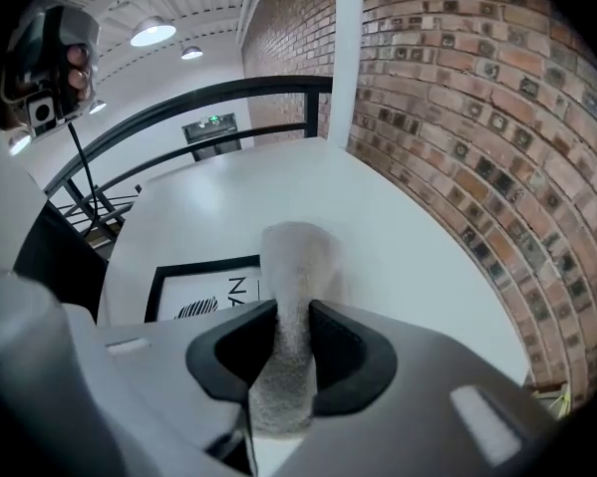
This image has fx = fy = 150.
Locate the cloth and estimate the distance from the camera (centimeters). (292, 275), 11.3 centimeters
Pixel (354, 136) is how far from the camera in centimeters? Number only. 62.7
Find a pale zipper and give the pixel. Not in this picture.
